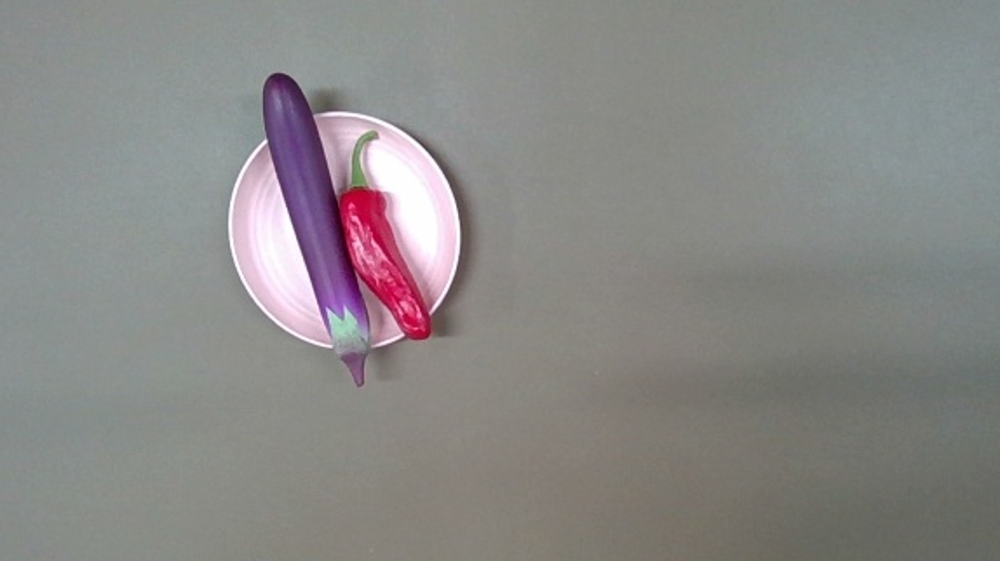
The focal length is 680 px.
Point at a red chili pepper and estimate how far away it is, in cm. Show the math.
Location: (373, 250)
Opposite edges: (352, 156), (404, 333)
Apparent size = √((404 - 352)² + (333 - 156)²) = 184 px
Physical size ≈ 15.5 cm
Distance from the camera = focal length · physical size / apparent size = 680 · 15.5 / 184 = 57.3 cm
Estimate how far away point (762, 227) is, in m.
0.574
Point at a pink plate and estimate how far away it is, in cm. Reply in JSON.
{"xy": [401, 168], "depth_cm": 56.7}
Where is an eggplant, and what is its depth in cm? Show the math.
Location: (300, 164)
Opposite edges: (275, 73), (361, 384)
Apparent size = √((361 - 275)² + (384 - 73)²) = 323 px
Physical size ≈ 25.1 cm
Distance from the camera = focal length · physical size / apparent size = 680 · 25.1 / 323 = 52.8 cm
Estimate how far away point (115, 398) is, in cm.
63.1
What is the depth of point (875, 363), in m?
0.595
